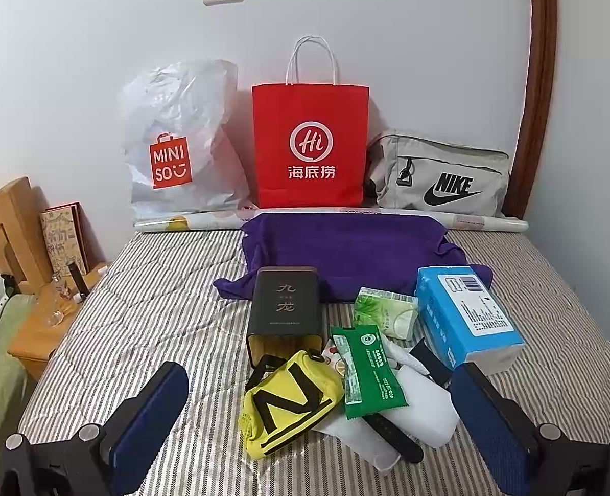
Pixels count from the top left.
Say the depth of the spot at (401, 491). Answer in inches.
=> 8.3 in.
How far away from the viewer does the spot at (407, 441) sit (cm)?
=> 25.1 cm.
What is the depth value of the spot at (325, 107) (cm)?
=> 56.9 cm.
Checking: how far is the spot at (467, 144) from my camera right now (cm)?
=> 62.1 cm.
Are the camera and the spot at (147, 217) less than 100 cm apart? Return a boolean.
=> True
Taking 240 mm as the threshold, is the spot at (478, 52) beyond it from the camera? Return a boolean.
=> True
